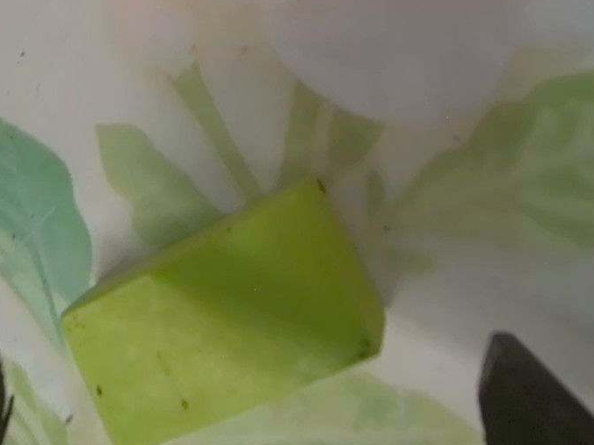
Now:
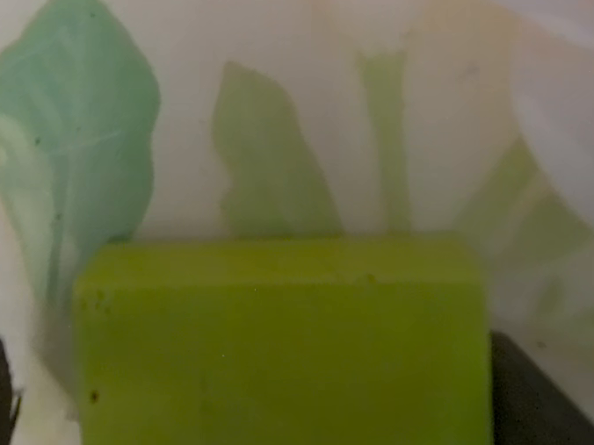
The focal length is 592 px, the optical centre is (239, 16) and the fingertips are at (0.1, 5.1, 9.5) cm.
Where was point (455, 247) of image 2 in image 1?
[290, 180]
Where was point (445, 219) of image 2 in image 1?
[275, 164]
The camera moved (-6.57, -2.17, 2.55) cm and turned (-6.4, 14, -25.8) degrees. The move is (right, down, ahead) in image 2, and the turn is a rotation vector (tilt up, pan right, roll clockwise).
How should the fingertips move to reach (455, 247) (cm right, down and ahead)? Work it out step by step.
Match in image 1: (290, 180)
Lens distortion: small
Corrected for the turn = (290, 180) rotated by (6.4, -14, 25.8) degrees = (87, 89)
Disparity in x = 87 − 455 = -368 px
Pixels from centre = 87 − 239 = -152 px
Depth = (focal length × move right − pixels from centre × move ahead) ÷ disparity = (592 × (-6.57) − (-152) × 2.55) ÷ (-368) = (-3889.44 − (-387.6)) ÷ (-368) = -3501.84 ÷ (-368) = 9.5 cm
Right of the camera ≈ 3.5 cm
Down from the camera ≈ 3.4 cm
Offset = (right, down, depth) − fingertips = (3.5, 3.4, 9.5) − (0.1, 5.1, 9.5) = (3.4, -1.7, 0.0) cm
Between the fingers? maybe
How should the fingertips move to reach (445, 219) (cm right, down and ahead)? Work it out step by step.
Match in image 1: (275, 164)
Lens distortion: small
Corrected for the turn = (275, 164) rotated by (6.4, -14, 25.8) degrees = (80, 69)
Disparity in x = 80 − 445 = -365 px
Pixels from centre = 80 − 239 = -159 px
Depth = (focal length × move right − pixels from centre × move ahead) ÷ disparity = (592 × (-6.57) − (-159) × 2.55) ÷ (-365) = (-3889.44 − (-405.45)) ÷ (-365) = -3483.99 ÷ (-365) = 9.5 cm
Right of the camera ≈ 3.3 cm
Down from the camera ≈ 3.0 cm
Offset = (right, down, depth) − fingertips = (3.3, 3.0, 9.5) − (0.1, 5.1, 9.5) = (3.2, -2.1, 0.0) cm
Between the fingers? no
